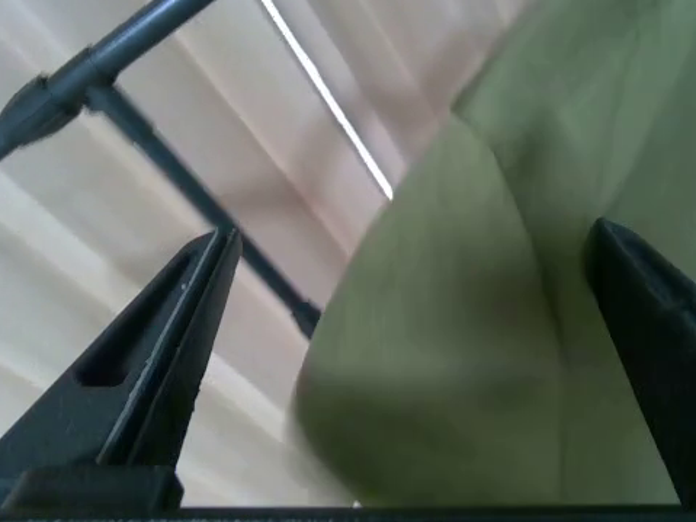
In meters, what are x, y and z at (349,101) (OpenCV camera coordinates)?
(0.002, -0.188, 0.554)

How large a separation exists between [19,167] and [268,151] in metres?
0.268

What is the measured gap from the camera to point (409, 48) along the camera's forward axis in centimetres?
53.6

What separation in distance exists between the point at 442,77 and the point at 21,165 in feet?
1.588

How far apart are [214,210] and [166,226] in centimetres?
23.9

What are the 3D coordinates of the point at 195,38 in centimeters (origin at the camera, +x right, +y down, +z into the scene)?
(-15.8, -23.2, 49.9)

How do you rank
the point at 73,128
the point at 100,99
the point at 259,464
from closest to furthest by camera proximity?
the point at 100,99 → the point at 73,128 → the point at 259,464

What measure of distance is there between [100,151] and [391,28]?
1.153ft

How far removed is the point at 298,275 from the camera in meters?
0.679

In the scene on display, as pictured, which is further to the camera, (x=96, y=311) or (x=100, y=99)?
(x=96, y=311)

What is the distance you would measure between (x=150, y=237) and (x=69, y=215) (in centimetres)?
9.1

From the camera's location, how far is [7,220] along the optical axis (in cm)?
55.6

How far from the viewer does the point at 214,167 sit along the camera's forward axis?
0.588m

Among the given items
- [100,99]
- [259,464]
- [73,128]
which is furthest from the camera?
[259,464]

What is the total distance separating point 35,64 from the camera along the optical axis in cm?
49.6

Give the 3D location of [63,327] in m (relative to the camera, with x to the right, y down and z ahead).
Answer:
(-0.376, 0.088, 0.642)

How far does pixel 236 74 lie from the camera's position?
0.521 m

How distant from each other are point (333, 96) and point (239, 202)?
182 mm

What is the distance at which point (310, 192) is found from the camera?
1.987ft

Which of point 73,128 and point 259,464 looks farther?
point 259,464

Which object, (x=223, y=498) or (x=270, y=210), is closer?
(x=270, y=210)

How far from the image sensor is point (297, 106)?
544 millimetres

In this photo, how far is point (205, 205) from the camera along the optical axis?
0.381 metres
